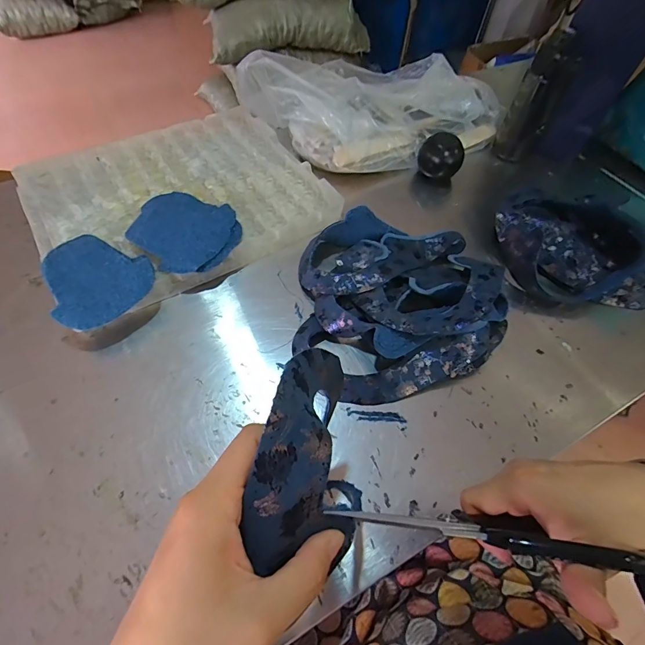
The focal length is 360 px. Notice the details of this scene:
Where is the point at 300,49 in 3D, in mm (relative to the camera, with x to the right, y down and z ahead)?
(-142, -1741, 2317)

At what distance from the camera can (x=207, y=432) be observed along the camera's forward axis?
0.42m

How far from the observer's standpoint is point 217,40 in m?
2.17

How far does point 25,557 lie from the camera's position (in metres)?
0.35

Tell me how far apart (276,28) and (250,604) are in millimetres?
2747

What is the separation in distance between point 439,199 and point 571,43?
1.039 ft

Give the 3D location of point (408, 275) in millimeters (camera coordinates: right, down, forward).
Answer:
(123, -67, 518)

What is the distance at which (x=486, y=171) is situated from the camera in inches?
31.47

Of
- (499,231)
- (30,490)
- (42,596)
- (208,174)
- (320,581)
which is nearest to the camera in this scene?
(320,581)

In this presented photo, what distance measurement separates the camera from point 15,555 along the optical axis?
1.150 feet

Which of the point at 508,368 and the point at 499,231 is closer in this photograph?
the point at 508,368

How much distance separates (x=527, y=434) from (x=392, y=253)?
29.9 centimetres

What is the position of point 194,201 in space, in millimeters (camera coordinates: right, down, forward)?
(-211, -198, 595)

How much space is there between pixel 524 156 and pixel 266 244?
59.5 centimetres

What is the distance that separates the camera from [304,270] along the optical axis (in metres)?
0.54

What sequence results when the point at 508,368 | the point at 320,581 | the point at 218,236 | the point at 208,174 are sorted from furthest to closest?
the point at 208,174
the point at 218,236
the point at 508,368
the point at 320,581

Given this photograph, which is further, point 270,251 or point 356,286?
point 270,251

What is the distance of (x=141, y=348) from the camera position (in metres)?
0.48

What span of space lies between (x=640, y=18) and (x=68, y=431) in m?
1.07

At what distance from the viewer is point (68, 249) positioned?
52.2cm

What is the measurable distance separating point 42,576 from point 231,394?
0.24 meters

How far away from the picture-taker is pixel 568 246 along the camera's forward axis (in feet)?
1.85

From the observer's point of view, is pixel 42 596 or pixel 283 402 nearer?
pixel 283 402
